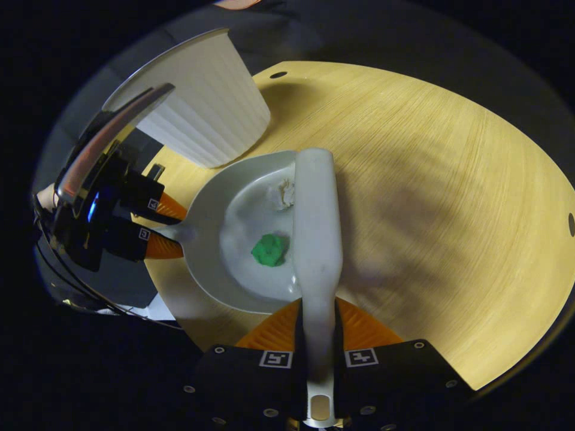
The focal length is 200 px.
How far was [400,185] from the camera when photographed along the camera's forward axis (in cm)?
20.8

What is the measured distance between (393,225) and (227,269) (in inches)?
8.79

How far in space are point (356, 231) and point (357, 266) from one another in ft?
0.15

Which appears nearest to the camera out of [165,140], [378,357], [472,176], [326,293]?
[378,357]

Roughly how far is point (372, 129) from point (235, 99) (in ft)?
0.69

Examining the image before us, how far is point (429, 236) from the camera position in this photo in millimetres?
177

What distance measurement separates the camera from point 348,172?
241mm

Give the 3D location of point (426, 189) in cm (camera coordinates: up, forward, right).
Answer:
(3.9, 19.2, 17.0)

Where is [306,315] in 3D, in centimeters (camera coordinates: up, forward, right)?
(-7.6, 11.3, 1.1)

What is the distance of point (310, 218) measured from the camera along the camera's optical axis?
0.14m

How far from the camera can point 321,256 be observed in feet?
0.43

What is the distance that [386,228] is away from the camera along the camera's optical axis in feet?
0.66

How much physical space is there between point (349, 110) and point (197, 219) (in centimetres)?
31.2

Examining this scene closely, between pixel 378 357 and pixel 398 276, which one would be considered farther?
pixel 398 276

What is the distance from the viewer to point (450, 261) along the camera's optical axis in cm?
15.8

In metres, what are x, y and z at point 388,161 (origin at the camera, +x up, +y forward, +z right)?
(0.083, 0.223, 0.133)

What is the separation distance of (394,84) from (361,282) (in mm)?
427

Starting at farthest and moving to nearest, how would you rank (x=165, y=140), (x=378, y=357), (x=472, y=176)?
1. (x=165, y=140)
2. (x=472, y=176)
3. (x=378, y=357)

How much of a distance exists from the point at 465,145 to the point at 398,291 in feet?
0.88

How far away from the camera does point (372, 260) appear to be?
7.72 inches

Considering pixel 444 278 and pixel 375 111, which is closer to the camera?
pixel 444 278

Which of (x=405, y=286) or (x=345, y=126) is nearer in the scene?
(x=405, y=286)

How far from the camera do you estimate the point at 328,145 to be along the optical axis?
0.26m
